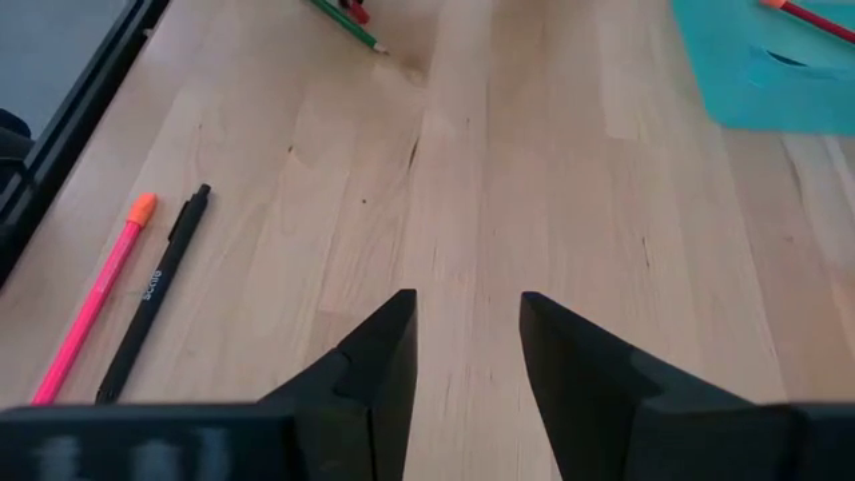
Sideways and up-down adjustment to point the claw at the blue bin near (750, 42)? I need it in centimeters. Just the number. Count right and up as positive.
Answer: (21.5, 7.9)
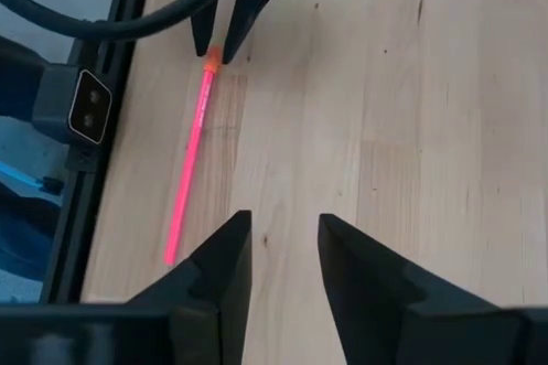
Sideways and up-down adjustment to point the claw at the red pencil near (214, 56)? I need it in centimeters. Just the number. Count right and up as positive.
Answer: (-4.3, 3.6)
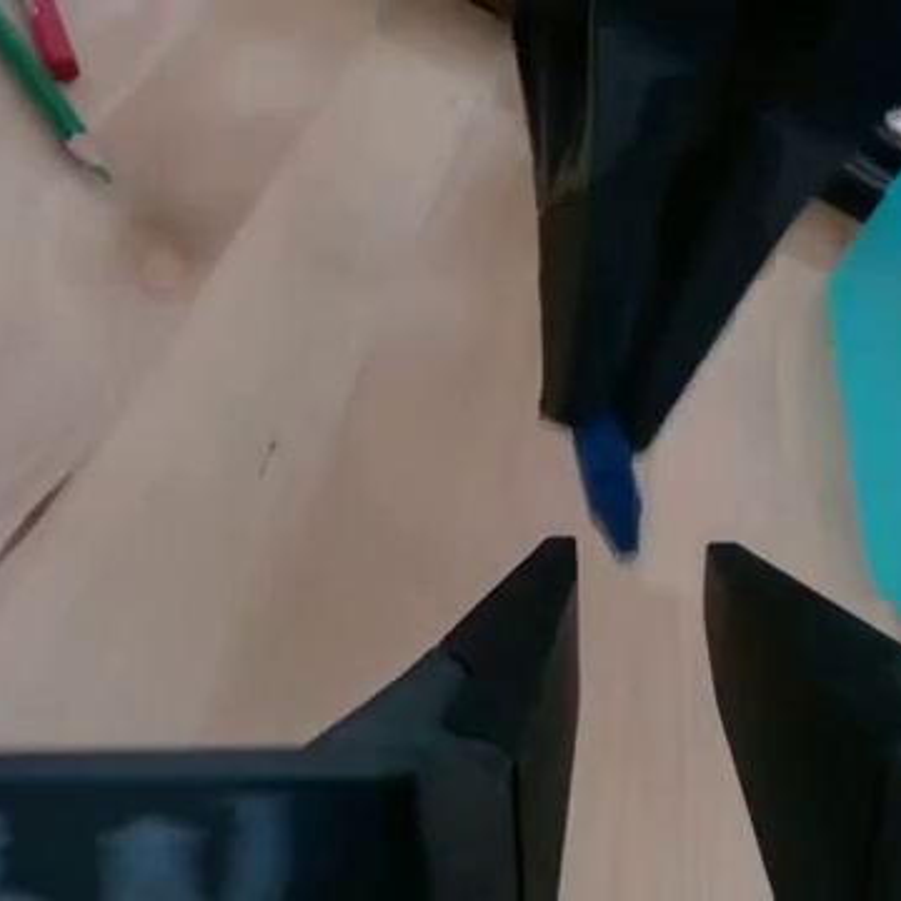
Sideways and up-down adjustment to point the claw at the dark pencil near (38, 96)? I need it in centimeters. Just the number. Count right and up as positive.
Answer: (-15.9, 7.0)
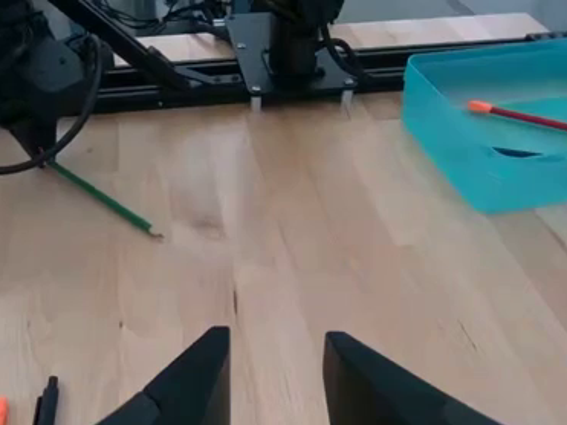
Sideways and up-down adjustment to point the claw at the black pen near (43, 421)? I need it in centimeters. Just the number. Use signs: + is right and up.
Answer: (-12.9, -14.4)
